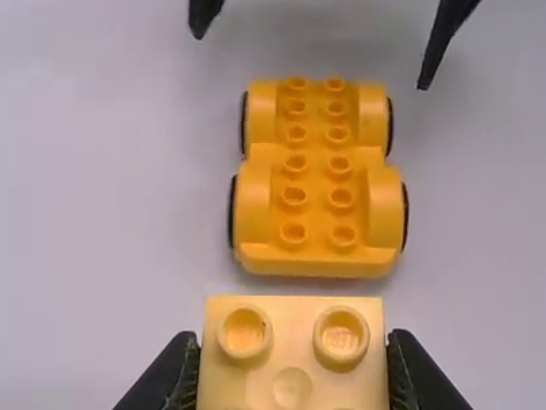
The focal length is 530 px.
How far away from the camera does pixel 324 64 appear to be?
274mm

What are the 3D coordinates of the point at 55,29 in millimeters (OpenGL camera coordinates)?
(-122, 98, -292)

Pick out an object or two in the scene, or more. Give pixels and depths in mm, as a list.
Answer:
- yellow block (293, 390): 89 mm

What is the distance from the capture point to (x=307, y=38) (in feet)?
0.949

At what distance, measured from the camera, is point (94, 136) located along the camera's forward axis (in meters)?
0.236

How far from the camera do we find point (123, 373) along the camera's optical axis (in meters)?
0.168

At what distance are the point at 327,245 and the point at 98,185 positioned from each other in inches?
3.98

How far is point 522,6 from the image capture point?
12.47 inches

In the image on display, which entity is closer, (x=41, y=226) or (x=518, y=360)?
(x=518, y=360)

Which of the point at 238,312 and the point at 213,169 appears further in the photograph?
the point at 213,169

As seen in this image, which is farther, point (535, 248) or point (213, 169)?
point (213, 169)

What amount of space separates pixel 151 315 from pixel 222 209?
5.0 centimetres

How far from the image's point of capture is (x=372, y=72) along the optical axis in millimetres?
270

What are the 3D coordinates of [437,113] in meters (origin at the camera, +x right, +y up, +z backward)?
(0.078, 0.043, -0.249)

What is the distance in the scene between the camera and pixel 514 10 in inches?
12.31

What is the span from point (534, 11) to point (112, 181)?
266mm

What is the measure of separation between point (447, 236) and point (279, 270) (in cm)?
7.0

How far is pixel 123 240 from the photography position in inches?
7.88
